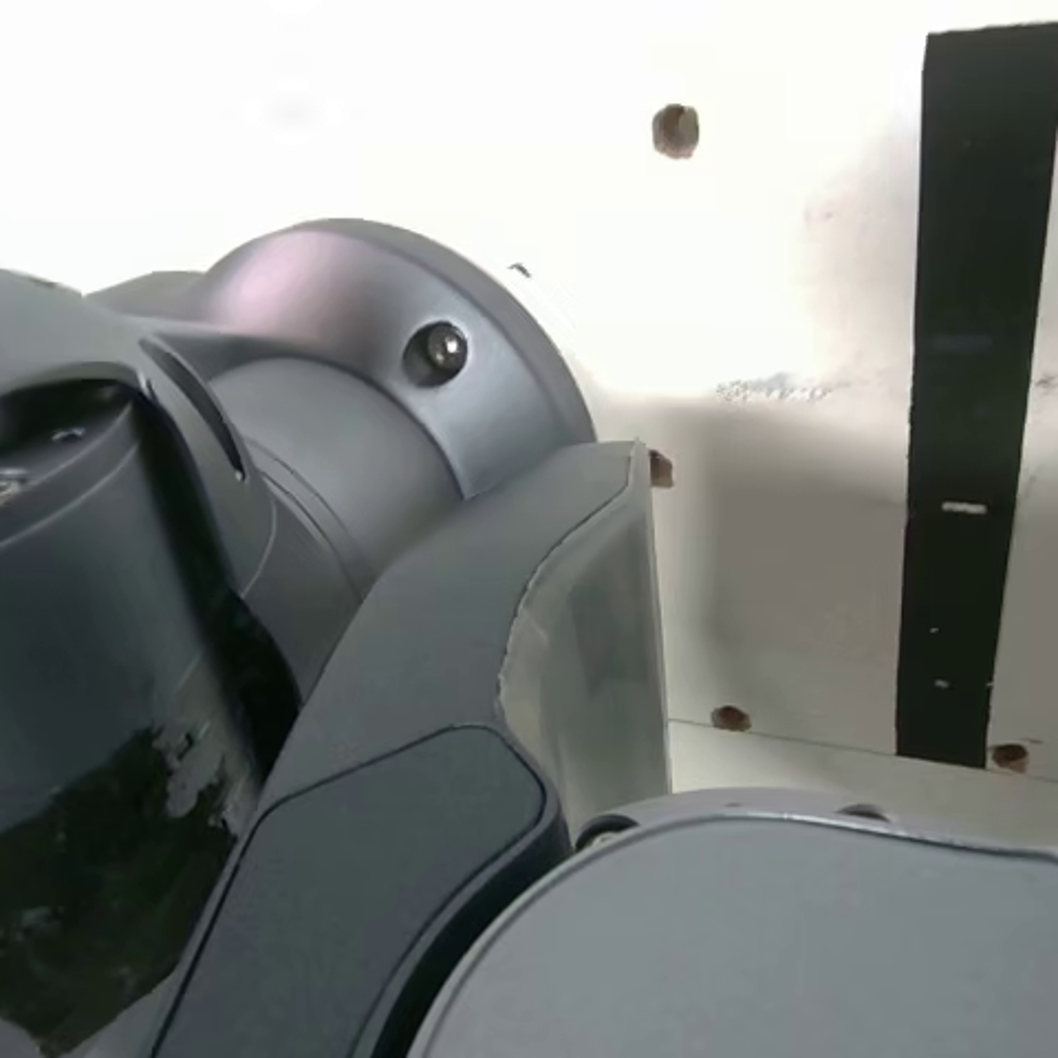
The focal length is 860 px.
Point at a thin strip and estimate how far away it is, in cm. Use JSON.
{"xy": [973, 395], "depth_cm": 15.4}
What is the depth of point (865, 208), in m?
0.144
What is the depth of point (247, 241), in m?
0.187
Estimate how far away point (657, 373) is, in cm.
17.2
